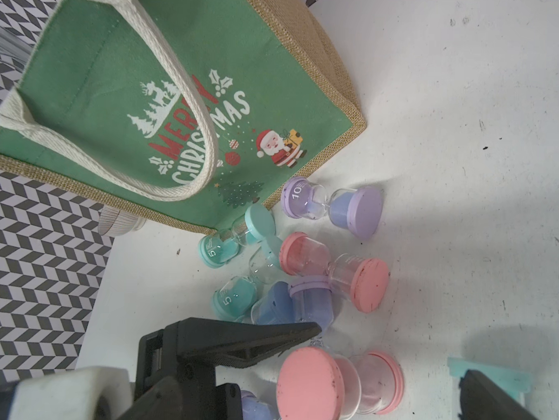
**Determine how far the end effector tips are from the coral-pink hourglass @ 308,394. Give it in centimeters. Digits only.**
6.7

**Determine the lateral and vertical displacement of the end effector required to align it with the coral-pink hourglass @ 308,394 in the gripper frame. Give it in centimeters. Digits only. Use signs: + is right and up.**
(-0.1, -5.5)

